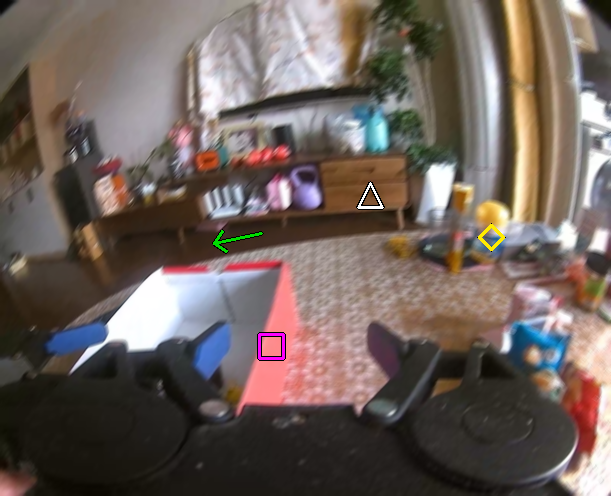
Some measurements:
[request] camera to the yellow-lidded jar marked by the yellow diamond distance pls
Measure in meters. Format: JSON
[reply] {"value_m": 0.414}
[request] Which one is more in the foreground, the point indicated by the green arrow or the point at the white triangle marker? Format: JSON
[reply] {"value": "point at the white triangle marker"}
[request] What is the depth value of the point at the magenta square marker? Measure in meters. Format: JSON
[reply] {"value_m": 0.264}
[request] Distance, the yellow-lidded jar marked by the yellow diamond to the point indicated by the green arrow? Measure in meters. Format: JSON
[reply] {"value_m": 1.713}
